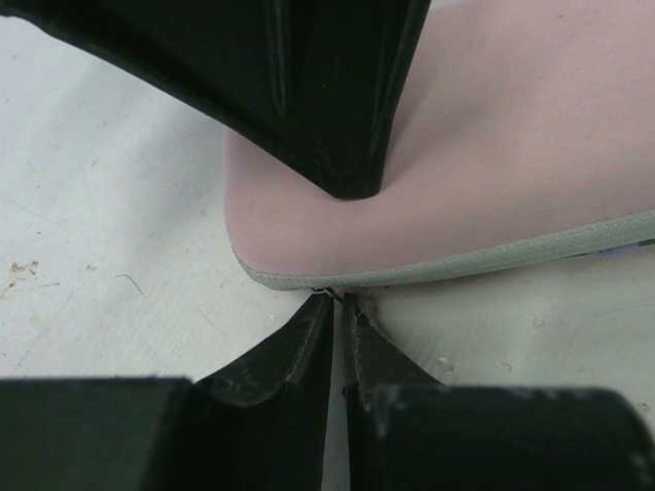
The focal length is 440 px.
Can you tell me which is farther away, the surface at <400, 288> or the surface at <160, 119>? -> The surface at <160, 119>.
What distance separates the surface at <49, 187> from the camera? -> Around 0.227 m.
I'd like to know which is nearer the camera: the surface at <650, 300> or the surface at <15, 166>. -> The surface at <650, 300>.
